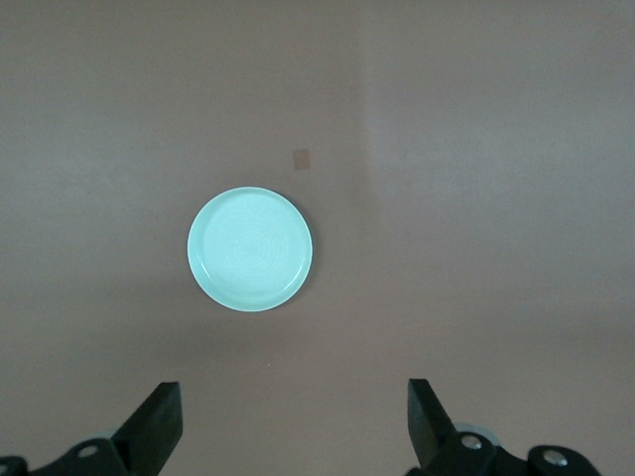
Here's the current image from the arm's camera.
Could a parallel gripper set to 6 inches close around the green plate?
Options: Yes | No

No

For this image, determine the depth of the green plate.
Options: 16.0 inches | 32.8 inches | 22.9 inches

22.9 inches

